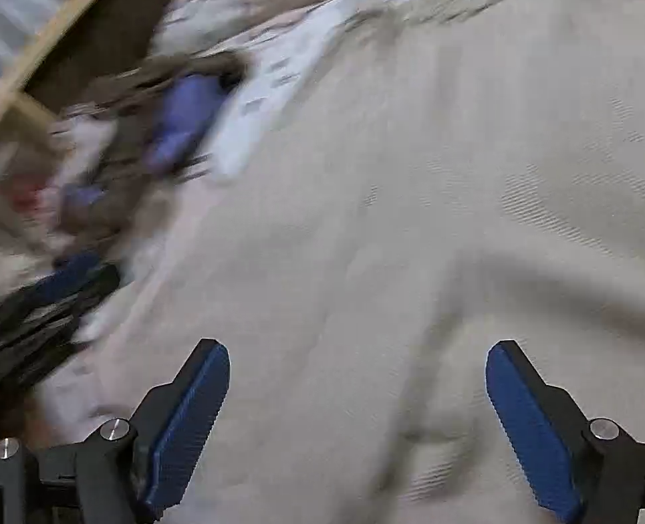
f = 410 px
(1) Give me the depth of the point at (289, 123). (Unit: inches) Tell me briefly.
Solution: From where the picture was taken, the point at (289, 123) is about 16.4 in away.
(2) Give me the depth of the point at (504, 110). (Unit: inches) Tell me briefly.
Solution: From where the picture was taken, the point at (504, 110) is about 9.3 in away.
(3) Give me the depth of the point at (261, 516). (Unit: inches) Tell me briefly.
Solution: From where the picture was taken, the point at (261, 516) is about 8.3 in away.
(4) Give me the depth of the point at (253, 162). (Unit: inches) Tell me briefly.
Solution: From where the picture was taken, the point at (253, 162) is about 16.6 in away.
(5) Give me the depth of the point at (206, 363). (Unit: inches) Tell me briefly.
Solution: From where the picture was taken, the point at (206, 363) is about 4.1 in away.
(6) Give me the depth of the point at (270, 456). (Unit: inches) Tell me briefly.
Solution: From where the picture was taken, the point at (270, 456) is about 9.1 in away.
